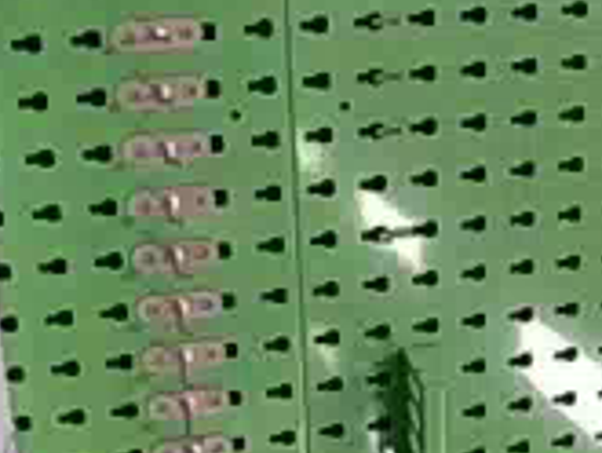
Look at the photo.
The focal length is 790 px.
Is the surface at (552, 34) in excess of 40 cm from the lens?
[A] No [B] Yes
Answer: B
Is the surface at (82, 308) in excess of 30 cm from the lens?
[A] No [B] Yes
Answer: B
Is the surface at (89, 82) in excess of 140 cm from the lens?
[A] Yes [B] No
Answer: B
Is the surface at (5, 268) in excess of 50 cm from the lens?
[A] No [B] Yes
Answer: B
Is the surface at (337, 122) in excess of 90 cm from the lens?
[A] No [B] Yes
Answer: A
